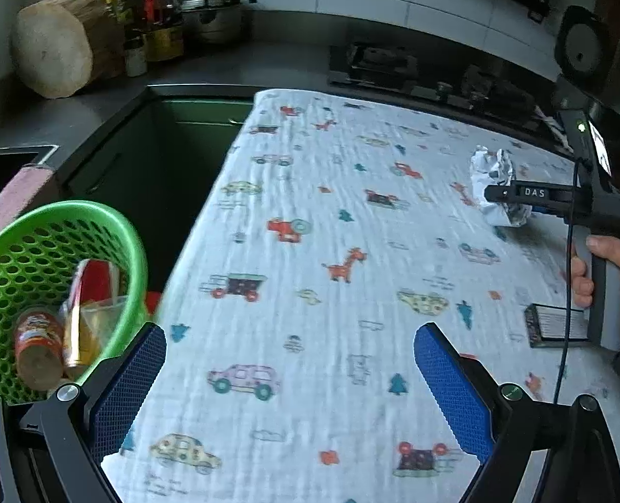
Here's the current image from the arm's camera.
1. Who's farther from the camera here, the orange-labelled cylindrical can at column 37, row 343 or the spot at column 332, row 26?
the spot at column 332, row 26
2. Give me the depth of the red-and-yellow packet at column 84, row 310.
24.8 cm
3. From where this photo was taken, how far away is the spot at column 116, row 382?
7.1 cm
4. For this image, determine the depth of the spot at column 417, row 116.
56.6 cm
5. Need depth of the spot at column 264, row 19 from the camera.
90.3 cm
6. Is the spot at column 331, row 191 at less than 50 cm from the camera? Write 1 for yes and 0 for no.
1
